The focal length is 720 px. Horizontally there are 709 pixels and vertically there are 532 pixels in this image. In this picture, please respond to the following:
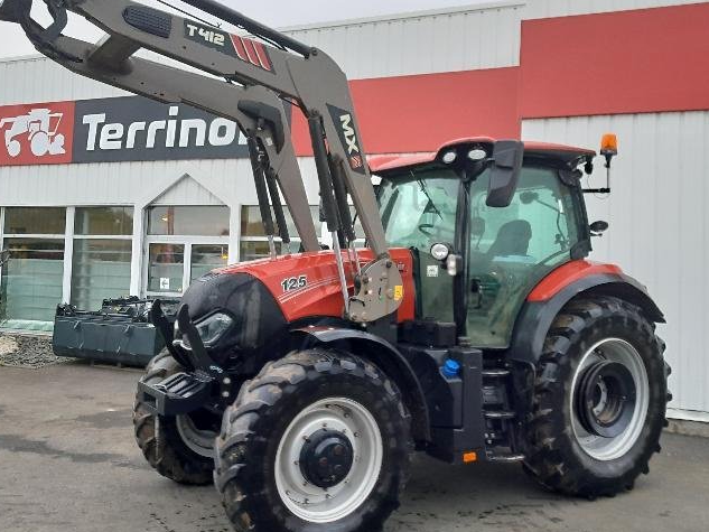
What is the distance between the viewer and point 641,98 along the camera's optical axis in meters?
7.61

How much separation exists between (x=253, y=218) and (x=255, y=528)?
8913mm

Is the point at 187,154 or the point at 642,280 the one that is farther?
the point at 187,154

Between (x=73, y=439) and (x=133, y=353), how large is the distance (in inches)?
152

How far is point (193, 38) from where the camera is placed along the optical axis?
4065 millimetres

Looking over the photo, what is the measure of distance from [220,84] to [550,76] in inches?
182

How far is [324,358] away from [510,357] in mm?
1558

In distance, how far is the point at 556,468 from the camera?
4.75m

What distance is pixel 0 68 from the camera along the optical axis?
14.2m

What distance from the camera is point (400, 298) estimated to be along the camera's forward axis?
4.68m

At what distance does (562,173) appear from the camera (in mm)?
5440

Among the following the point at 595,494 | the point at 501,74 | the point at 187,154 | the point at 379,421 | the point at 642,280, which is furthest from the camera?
the point at 187,154

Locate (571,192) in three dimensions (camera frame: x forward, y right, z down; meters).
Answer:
(5.49, 1.68, -0.57)

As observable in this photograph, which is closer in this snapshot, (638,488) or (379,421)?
(379,421)

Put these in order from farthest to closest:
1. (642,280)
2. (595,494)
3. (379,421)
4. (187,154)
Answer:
(187,154) → (642,280) → (595,494) → (379,421)

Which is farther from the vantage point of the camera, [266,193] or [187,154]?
[187,154]

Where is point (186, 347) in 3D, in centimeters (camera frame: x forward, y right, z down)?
(445, -104, 50)

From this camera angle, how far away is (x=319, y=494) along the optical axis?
13.3ft

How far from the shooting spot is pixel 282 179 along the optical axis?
4952mm

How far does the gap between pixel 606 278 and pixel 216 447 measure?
10.0 ft

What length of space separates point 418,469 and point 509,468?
0.75 m

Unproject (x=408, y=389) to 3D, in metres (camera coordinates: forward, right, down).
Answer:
(4.43, 0.33, 0.76)

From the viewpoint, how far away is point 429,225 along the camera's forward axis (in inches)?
202
